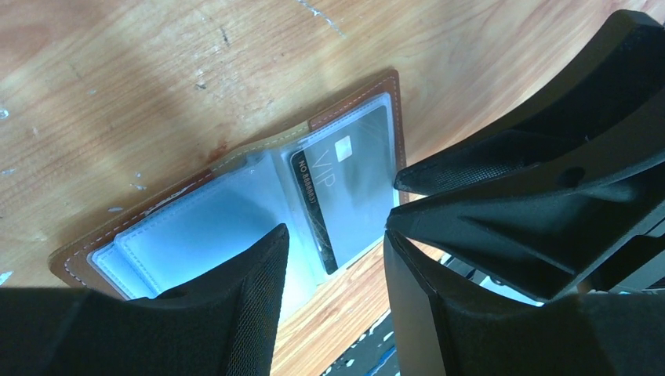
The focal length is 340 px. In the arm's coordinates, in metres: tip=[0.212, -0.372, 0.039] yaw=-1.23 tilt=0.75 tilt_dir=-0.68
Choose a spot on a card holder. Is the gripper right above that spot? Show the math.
Card holder: at (169, 239)
Spot straight below the gripper: (314, 216)
Error right in the image: about -0.062 m
Error up in the image: about 0.016 m (measured in the arm's xy plane; from this camera angle, the point appears below the landing spot)
Image right, in the arm's axes = (cos(yaw), sin(yaw)) = (cos(-1.23), sin(-1.23)) = (0.334, -0.942)
Image up, in the arm's axes = (-sin(yaw), cos(yaw)) = (0.942, 0.334)
Move = error right * image right + error up * image up = -0.062 * (0.334, -0.942) + 0.016 * (0.942, 0.334) = (-0.006, 0.064) m
New position = tip + move = (0.212, -0.372) + (-0.006, 0.064) = (0.206, -0.308) m
Length of the move = sqrt((-0.006)^2 + 0.064^2) = 0.064 m
Lined up (within 0.02 m)? 0.064 >= 0.02, so no
